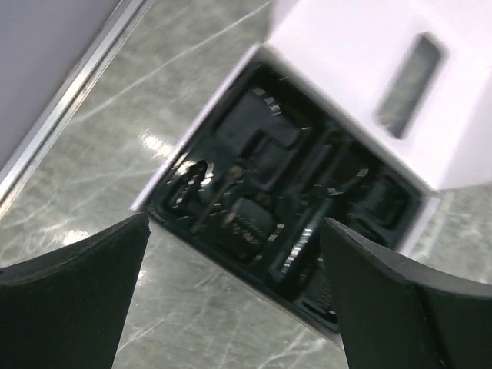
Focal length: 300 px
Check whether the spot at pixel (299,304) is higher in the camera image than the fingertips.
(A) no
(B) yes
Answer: (A) no
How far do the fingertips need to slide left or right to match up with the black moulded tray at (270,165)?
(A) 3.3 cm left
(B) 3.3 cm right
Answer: (B) 3.3 cm right
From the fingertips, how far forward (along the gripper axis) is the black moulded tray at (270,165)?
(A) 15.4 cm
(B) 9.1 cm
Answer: (A) 15.4 cm
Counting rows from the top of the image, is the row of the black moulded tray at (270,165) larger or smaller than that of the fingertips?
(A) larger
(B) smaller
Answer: (B) smaller
